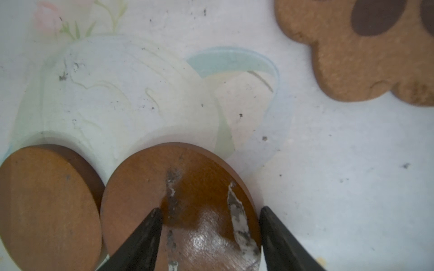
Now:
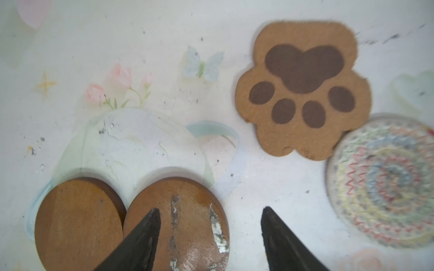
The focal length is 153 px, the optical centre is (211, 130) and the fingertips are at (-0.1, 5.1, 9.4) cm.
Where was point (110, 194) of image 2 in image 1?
[80, 168]
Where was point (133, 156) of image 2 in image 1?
[110, 113]
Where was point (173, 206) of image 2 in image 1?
[170, 186]
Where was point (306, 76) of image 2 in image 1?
out of view
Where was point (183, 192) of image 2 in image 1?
[184, 165]
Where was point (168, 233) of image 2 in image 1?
[164, 225]
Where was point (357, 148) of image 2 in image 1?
out of view
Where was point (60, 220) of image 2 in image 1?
[20, 201]
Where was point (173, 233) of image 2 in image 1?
[171, 227]
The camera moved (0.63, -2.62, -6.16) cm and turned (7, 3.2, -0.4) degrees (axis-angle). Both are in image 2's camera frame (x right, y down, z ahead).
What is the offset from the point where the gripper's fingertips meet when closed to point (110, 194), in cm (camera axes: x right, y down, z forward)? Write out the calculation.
In image 1: (80, 168)
Lens distortion: small
Without the rotation = (80, 168) rotated by (-7, -3.2, 0.4) degrees = (58, 190)
Disparity in x = 58 - 110 = -52 px
Pixels from centre = 58 - 211 = -153 px
Depth = (focal length * move right - pixels from centre * move ahead) / disparity = (153 * 0.63 - (-153) * (-6.16)) / (-52) = (96.39 - 942.48) / (-52) = -846.09 / (-52) = 16.3 cm
Right of the camera ~ -10.7 cm
Down from the camera ~ 6.4 cm
Offset = (right, down, depth) - fingertips = (-10.7, 6.4, 16.3) - (-0.1, 5.1, 9.4) = (-10.6, 1.3, 6.9) cm
If I closed now, would that point be between the fingertips? no
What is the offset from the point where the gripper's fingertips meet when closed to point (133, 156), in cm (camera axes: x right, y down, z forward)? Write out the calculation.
In image 1: (110, 113)
Lens distortion: small
Without the rotation = (110, 113) rotated by (-7, -3.2, 0.4) degrees = (98, 131)
Disparity in x = 98 - 133 = -35 px
Pixels from centre = 98 - 211 = -113 px
Depth = (focal length * move right - pixels from centre * move ahead) / disparity = (153 * 0.63 - (-113) * (-6.16)) / (-35) = (96.39 - 696.08) / (-35) = -599.69 / (-35) = 17.1 cm
Right of the camera ~ -8.7 cm
Down from the camera ~ 2.7 cm
Offset = (right, down, depth) - fingertips = (-8.7, 2.7, 17.1) - (-0.1, 5.1, 9.4) = (-8.6, -2.4, 7.7) cm
If I closed now, would that point be between the fingertips? no
